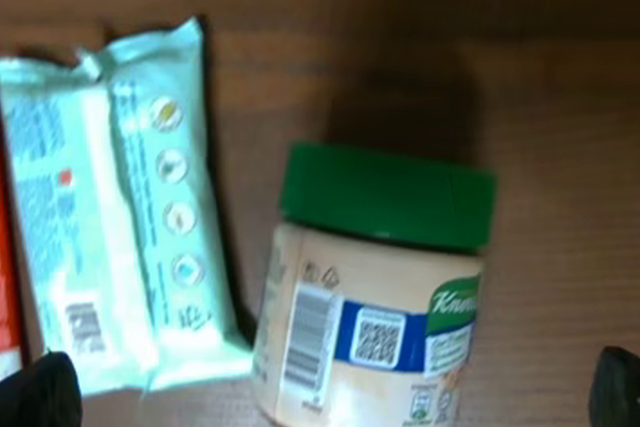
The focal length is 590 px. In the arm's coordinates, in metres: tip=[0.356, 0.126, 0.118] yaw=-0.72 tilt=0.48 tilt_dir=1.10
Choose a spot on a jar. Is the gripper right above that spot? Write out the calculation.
Jar: pixel (381, 231)
Going straight down, the gripper lands at: (355, 329)
Error right in the picture ≈ 0.007 m
Error up in the picture ≈ 0.026 m
Picture right, in the arm's axes = (cos(yaw), sin(yaw)) = (cos(-0.72), sin(-0.72)) = (0.752, -0.659)
Picture up, in the arm's axes = (-sin(yaw), cos(yaw)) = (0.659, 0.752)
Move = error right · picture right + error up · picture up = 0.007 · (0.752, -0.659) + 0.026 · (0.659, 0.752) = (0.022, 0.015) m
New position = tip + move = (0.356, 0.126) + (0.022, 0.015) = (0.378, 0.141) m
Length of the move = √(0.022² + 0.015²) = 0.027 m
Lined up (within 0.02 m)? 0.027 ≥ 0.02, so no
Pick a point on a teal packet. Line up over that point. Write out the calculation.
Teal packet: pixel (105, 130)
Going straight down, the gripper lands at: (355, 329)
Error right in the picture ≈ -0.093 m
Error up in the picture ≈ 0.059 m
Picture right, in the arm's axes = (cos(yaw), sin(yaw)) = (cos(-0.72), sin(-0.72)) = (0.752, -0.659)
Picture up, in the arm's axes = (-sin(yaw), cos(yaw)) = (0.659, 0.752)
Move = error right · picture right + error up · picture up = -0.093 · (0.752, -0.659) + 0.059 · (0.659, 0.752) = (-0.031, 0.106) m
New position = tip + move = (0.356, 0.126) + (-0.031, 0.106) = (0.325, 0.232) m
Length of the move = √((-0.031)² + 0.106²) = 0.110 m
Lined up before moving (within 0.02 m)? 0.110 ≥ 0.02, so no
